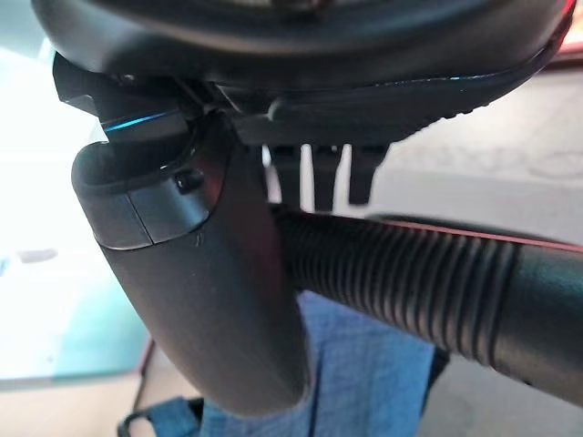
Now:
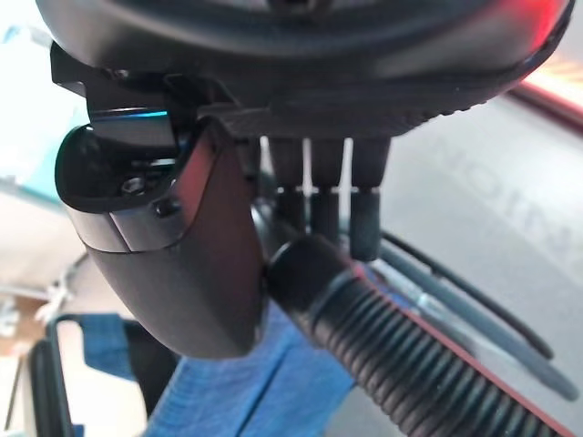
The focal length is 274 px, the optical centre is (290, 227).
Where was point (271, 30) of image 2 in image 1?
on the gripper
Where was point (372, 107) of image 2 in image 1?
on the gripper
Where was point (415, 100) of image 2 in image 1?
on the gripper
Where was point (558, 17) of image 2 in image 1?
on the gripper
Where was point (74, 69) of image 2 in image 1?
on the gripper
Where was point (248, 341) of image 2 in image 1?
on the gripper
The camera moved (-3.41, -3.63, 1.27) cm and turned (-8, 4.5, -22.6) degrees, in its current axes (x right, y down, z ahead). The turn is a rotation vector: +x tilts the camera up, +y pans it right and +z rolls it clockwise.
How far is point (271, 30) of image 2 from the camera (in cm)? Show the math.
Same point in image 1: it moves with the camera, so can't triangulate
Depth by eye ≈ 4.5 cm
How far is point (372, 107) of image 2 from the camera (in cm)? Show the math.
Same point in image 1: it moves with the camera, so can't triangulate
Depth by eye ≈ 6.3 cm
